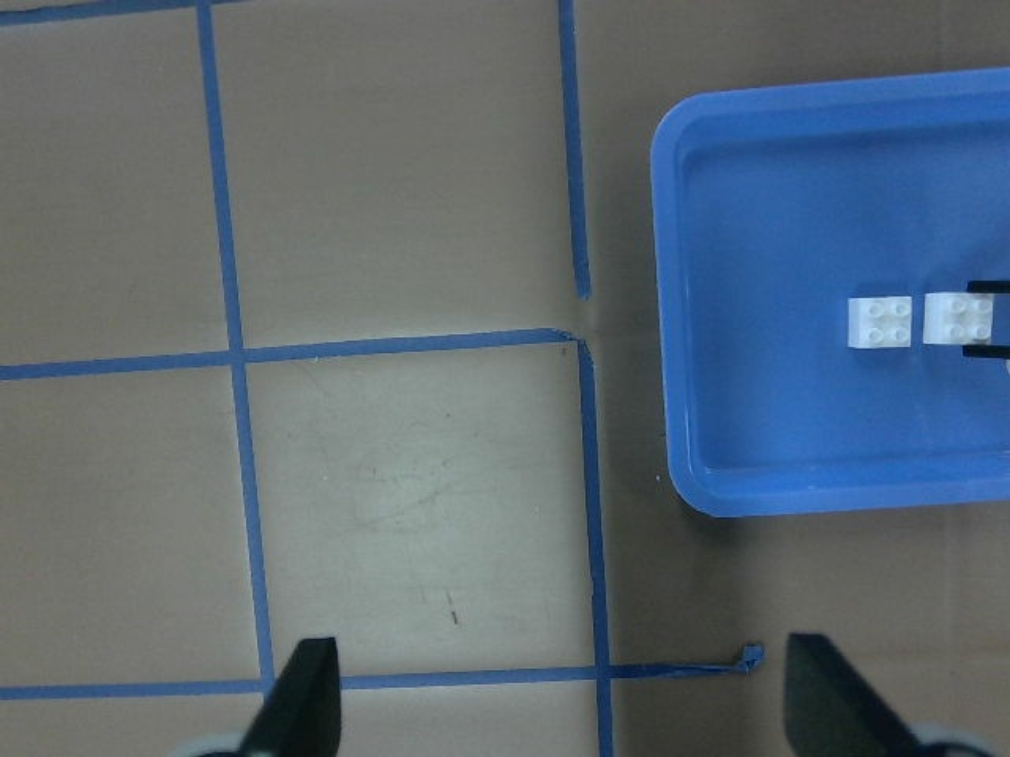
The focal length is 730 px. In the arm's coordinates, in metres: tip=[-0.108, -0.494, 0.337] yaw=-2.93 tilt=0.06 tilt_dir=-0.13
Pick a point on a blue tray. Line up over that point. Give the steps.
Blue tray: at (805, 197)
Spot straight below the gripper: (554, 420)
Gap right in the image ≈ 0.167 m
Gap up in the image ≈ 0.147 m
Image right, in the arm's axes = (cos(yaw), sin(yaw)) = (cos(-2.93), sin(-2.93)) = (-0.978, -0.210)
Image up, in the arm's axes = (-sin(yaw), cos(yaw)) = (0.210, -0.978)
Move = gap right · image right + gap up · image up = 0.167 · (-0.978, -0.210) + 0.147 · (0.210, -0.978) = (-0.132, -0.179) m
Target = tip + move = (-0.108, -0.494) + (-0.132, -0.179) = (-0.240, -0.673) m
Distance to move = √((-0.132)² + (-0.179)²) = 0.222 m
Lined up before moving (within 0.02 m)? 0.222 ≥ 0.02, so no
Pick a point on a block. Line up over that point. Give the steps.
Block: at (878, 319)
Spot straight below the gripper: (554, 420)
Gap right in the image ≈ 0.207 m
Gap up in the image ≈ 0.067 m
Image right, in the arm's axes = (cos(yaw), sin(yaw)) = (cos(-2.93), sin(-2.93)) = (-0.978, -0.210)
Image up, in the arm's axes = (-sin(yaw), cos(yaw)) = (0.210, -0.978)
Move = gap right · image right + gap up · image up = 0.207 · (-0.978, -0.210) + 0.067 · (0.210, -0.978) = (-0.188, -0.109) m
Target = tip + move = (-0.108, -0.494) + (-0.188, -0.109) = (-0.296, -0.603) m
Distance to move = √((-0.188)² + (-0.109)²) = 0.217 m
Lined up before moving (within 0.02 m)? 0.217 ≥ 0.02, so no
